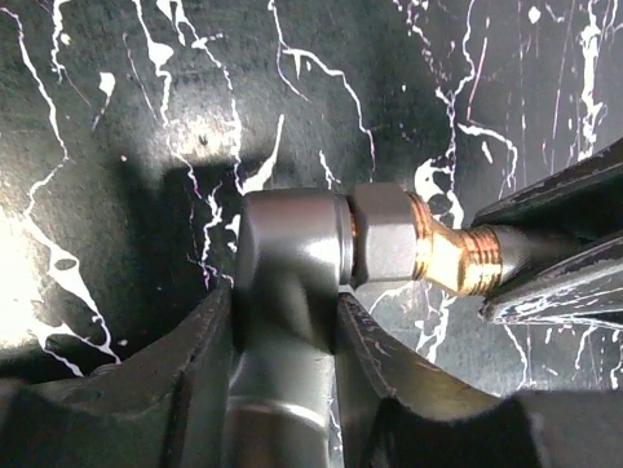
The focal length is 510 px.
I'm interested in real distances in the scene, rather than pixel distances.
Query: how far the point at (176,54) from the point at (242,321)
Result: Roughly 10.0 centimetres in a straight line.
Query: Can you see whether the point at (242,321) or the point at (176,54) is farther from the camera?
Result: The farther one is the point at (176,54).
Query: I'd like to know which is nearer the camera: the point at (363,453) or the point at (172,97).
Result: The point at (363,453), I think.
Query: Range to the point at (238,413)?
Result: 15.1 centimetres, roughly.
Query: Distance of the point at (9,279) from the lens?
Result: About 17.0 centimetres.
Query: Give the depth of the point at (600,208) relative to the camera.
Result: 14.2 centimetres.
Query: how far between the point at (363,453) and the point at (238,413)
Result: Estimated: 6.5 centimetres.
